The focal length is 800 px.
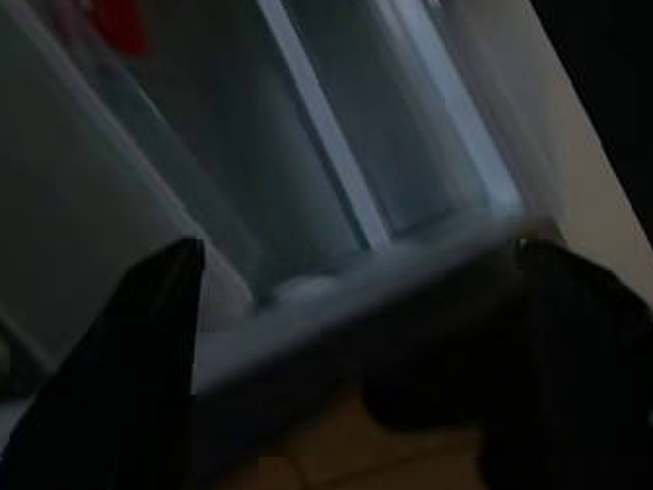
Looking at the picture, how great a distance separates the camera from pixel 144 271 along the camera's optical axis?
0.330ft

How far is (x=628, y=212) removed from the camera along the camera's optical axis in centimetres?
64.0

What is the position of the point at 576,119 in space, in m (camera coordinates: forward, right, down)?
(0.652, 0.207, -0.104)

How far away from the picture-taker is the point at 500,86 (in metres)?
0.677

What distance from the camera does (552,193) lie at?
66.3cm

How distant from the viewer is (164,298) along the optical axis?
0.309ft

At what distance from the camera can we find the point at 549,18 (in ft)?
2.152

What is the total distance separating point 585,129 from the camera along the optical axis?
650 millimetres

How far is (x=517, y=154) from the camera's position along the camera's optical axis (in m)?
0.672

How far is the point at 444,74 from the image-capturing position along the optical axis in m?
0.641
